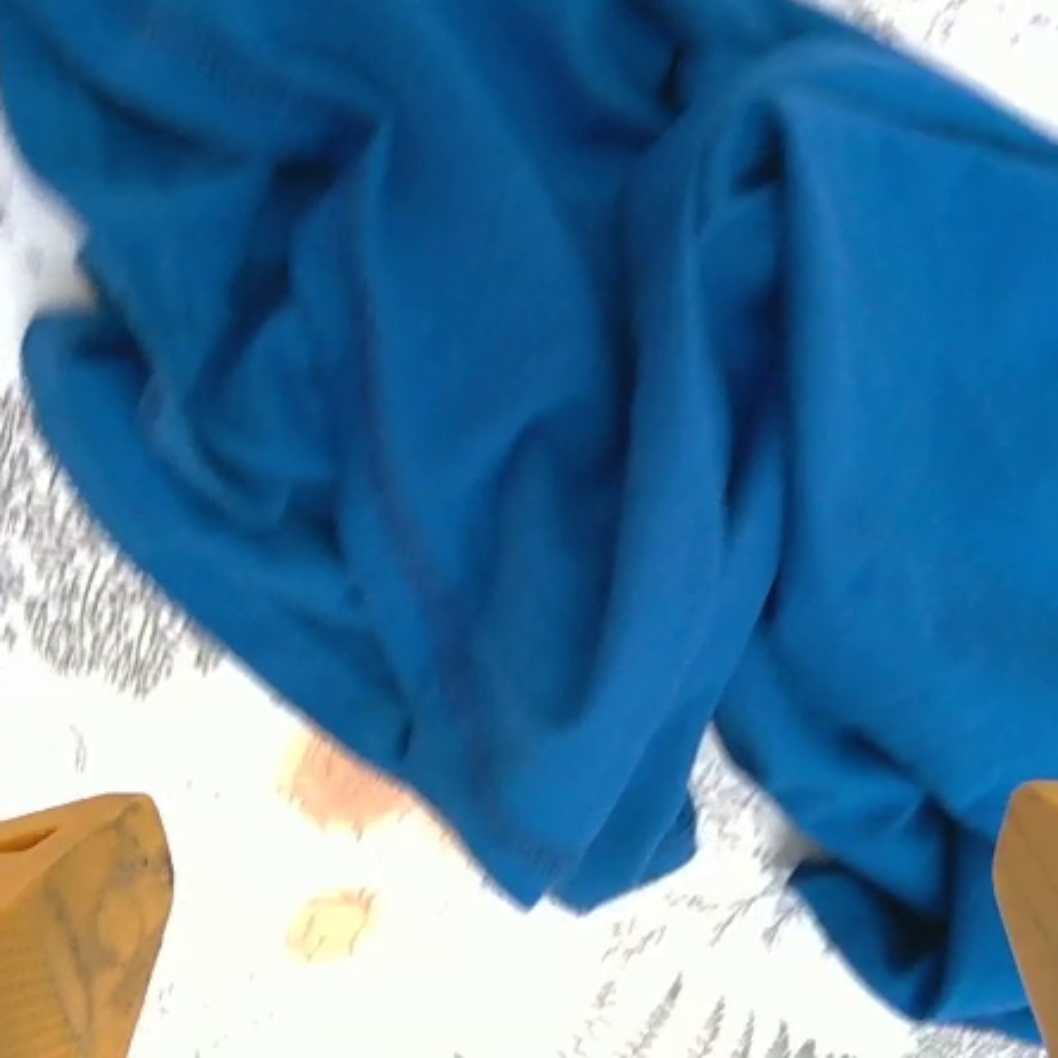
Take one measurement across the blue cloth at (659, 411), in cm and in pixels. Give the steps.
Physical size ≈ 22.8 cm
Edge pixels: (466, 842), (834, 22)
Size in the image = √((834 - 466)² + (842 - 22)²) = 899 px
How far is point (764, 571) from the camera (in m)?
0.211
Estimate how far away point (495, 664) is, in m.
0.189
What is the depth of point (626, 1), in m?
0.224
